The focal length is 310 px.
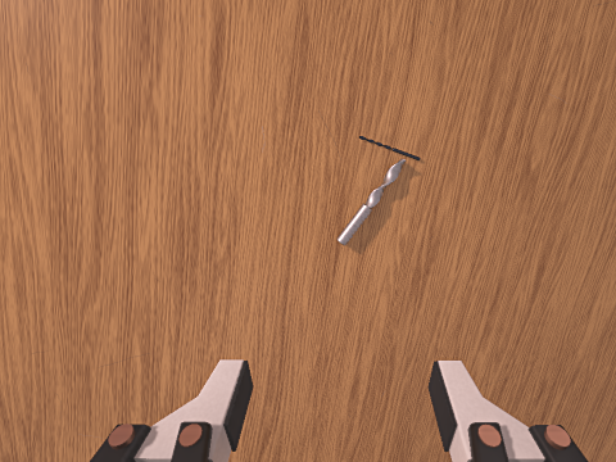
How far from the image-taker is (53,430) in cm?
33.8

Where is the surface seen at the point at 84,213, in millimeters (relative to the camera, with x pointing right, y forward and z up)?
(-184, 287, 15)

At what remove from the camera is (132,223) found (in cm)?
29.0

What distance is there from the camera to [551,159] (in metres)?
0.278

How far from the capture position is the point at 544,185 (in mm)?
284

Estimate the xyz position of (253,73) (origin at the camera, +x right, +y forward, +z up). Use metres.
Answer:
(-0.041, 0.261, 0.128)

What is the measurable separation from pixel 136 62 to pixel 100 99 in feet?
0.134

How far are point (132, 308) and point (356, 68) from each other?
0.293m

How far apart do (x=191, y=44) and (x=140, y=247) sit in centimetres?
17.4

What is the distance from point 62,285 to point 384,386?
325mm

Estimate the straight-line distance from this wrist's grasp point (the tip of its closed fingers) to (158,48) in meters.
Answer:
0.277

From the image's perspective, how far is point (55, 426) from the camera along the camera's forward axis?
337mm

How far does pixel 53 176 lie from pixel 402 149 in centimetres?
29.2

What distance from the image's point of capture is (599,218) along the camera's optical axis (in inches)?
11.52

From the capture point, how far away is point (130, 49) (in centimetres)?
25.8

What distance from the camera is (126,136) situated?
273mm

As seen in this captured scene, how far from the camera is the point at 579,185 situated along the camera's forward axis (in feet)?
0.932

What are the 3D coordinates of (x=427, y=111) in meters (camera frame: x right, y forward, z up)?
(0.110, 0.268, 0.108)

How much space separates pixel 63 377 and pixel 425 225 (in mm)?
373
